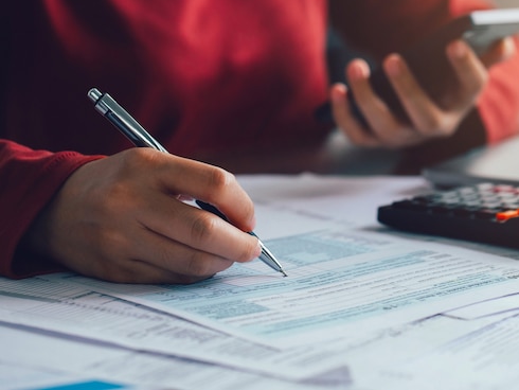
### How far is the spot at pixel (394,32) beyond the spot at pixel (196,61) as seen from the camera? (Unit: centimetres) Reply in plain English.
Around 19.4 centimetres deeper.

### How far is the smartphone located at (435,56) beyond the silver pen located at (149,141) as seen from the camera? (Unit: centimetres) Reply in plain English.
Around 26.4 centimetres deeper.

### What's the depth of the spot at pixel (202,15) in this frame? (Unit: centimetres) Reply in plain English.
It's roughly 99.2 centimetres from the lens.

